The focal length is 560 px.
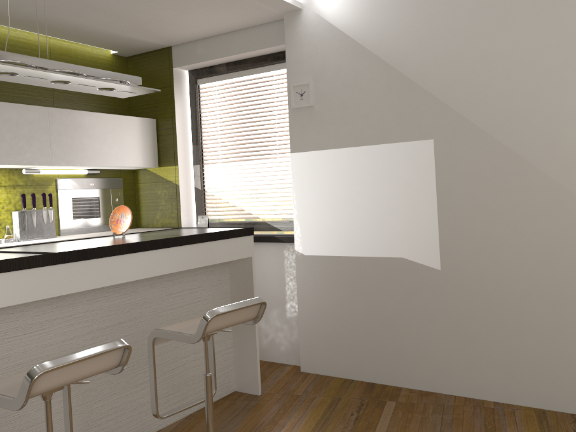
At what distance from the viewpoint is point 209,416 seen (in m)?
2.76

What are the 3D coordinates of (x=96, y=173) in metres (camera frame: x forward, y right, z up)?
(4.88, -1.64, 0.37)

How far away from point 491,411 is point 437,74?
209 centimetres

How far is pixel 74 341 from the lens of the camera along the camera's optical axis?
286 centimetres

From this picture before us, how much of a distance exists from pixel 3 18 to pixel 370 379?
3610 millimetres

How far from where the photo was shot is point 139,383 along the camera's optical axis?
3.21m

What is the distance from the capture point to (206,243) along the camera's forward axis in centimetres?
339

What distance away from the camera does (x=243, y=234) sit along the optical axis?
3.68m

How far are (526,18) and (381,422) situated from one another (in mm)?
2488

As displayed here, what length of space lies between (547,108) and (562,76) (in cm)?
19

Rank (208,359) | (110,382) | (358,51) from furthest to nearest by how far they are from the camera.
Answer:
1. (358,51)
2. (110,382)
3. (208,359)

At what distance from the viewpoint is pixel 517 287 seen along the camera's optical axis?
3.35 meters

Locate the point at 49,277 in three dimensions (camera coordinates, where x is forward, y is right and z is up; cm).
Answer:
(253, -105, -27)

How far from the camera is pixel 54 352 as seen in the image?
277 cm

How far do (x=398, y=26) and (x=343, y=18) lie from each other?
16.4 inches

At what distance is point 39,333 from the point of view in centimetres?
270

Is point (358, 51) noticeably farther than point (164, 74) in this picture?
No

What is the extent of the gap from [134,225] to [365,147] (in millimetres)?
2482

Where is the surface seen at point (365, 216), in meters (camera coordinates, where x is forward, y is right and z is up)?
(3.87, 0.54, 0.00)

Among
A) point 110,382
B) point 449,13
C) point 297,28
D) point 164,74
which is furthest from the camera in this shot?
point 164,74

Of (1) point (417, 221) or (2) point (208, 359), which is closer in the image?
(2) point (208, 359)

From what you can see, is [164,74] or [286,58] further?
[164,74]

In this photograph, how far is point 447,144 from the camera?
11.6 feet
